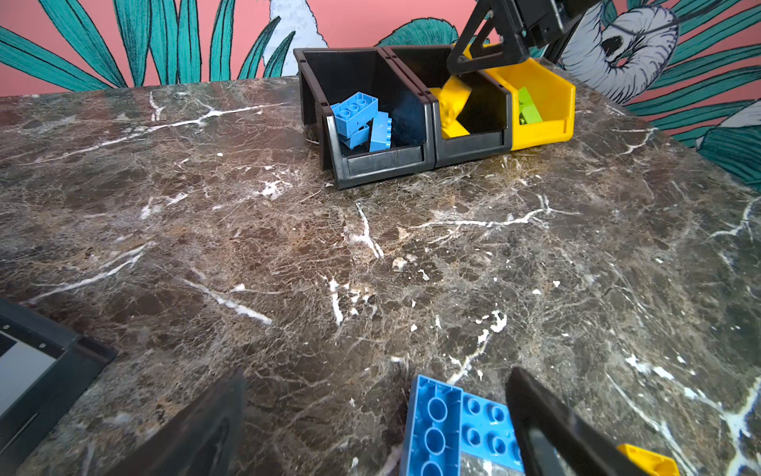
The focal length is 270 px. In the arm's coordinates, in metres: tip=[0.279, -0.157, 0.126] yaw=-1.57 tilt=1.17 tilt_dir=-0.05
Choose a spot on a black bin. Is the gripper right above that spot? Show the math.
Black bin: pixel (337, 73)
Where the gripper would land: (350, 427)
Error right in the image: about -0.037 m
Error up in the image: about 0.364 m
Image right, in the arm's axes = (cos(yaw), sin(yaw)) = (cos(-1.57), sin(-1.57)) = (0.001, -1.000)
Image up, in the arm's axes = (-sin(yaw), cos(yaw)) = (1.000, 0.001)
Move = error right * image right + error up * image up = -0.037 * (0.001, -1.000) + 0.364 * (1.000, 0.001) = (0.364, 0.037) m
New position = tip + move = (0.279, -0.157) + (0.364, 0.037) = (0.643, -0.120) m
Length of the move = sqrt(0.364^2 + 0.037^2) = 0.366 m
Lined up (within 0.02 m)? 0.366 >= 0.02, so no
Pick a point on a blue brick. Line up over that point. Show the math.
Blue brick: pixel (360, 136)
Where the gripper would land: (350, 427)
Error right in the image: about 0.000 m
Error up in the image: about 0.285 m
Image right, in the arm's axes = (cos(yaw), sin(yaw)) = (cos(-1.57), sin(-1.57)) = (0.001, -1.000)
Image up, in the arm's axes = (-sin(yaw), cos(yaw)) = (1.000, 0.001)
Move = error right * image right + error up * image up = 0.000 * (0.001, -1.000) + 0.285 * (1.000, 0.001) = (0.285, 0.000) m
New position = tip + move = (0.279, -0.157) + (0.285, 0.000) = (0.564, -0.157) m
Length of the move = sqrt(0.285^2 + 0.000^2) = 0.285 m
Lined up already (within 0.02 m)? 0.285 >= 0.02, so no
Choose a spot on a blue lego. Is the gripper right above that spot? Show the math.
Blue lego: pixel (355, 111)
Where the gripper would land: (350, 427)
Error right in the image: about -0.009 m
Error up in the image: about 0.289 m
Image right, in the arm's axes = (cos(yaw), sin(yaw)) = (cos(-1.57), sin(-1.57)) = (0.001, -1.000)
Image up, in the arm's axes = (-sin(yaw), cos(yaw)) = (1.000, 0.001)
Move = error right * image right + error up * image up = -0.009 * (0.001, -1.000) + 0.289 * (1.000, 0.001) = (0.289, 0.009) m
New position = tip + move = (0.279, -0.157) + (0.289, 0.009) = (0.568, -0.148) m
Length of the move = sqrt(0.289^2 + 0.009^2) = 0.289 m
Lined up (within 0.02 m)? 0.289 >= 0.02, so no
